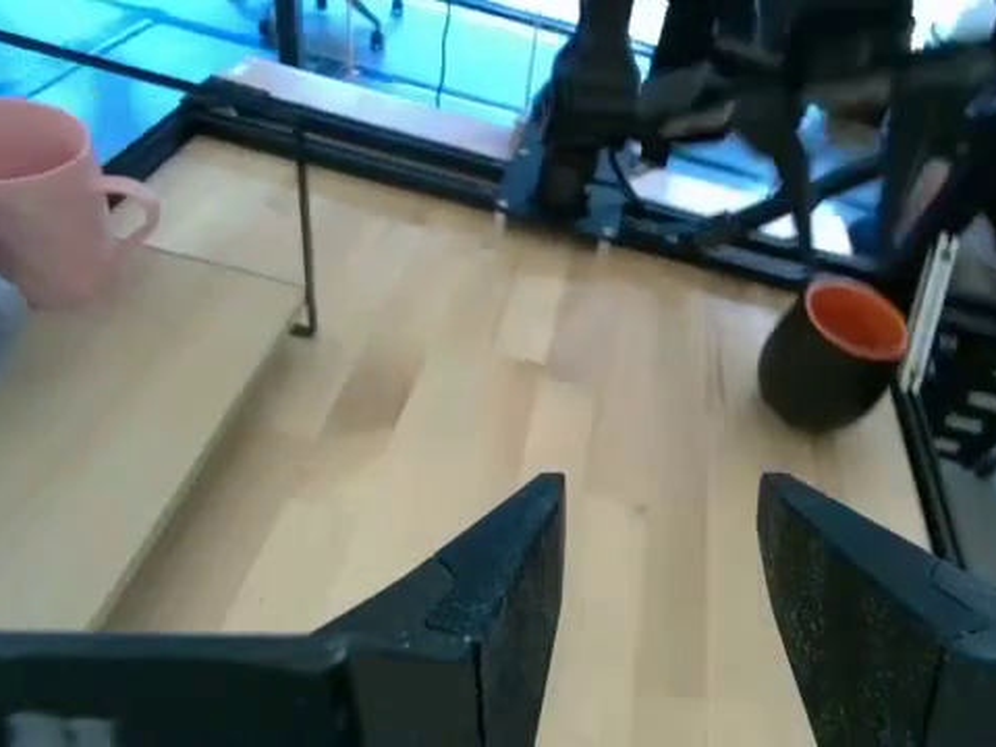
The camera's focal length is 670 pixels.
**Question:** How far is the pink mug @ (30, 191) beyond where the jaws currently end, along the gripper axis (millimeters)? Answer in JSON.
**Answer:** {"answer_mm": 283}

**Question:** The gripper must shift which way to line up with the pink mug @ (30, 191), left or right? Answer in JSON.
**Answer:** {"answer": "left"}

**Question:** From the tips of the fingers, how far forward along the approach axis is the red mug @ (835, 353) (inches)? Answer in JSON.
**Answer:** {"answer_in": 15.3}

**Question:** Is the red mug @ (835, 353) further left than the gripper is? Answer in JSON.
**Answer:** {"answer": false}

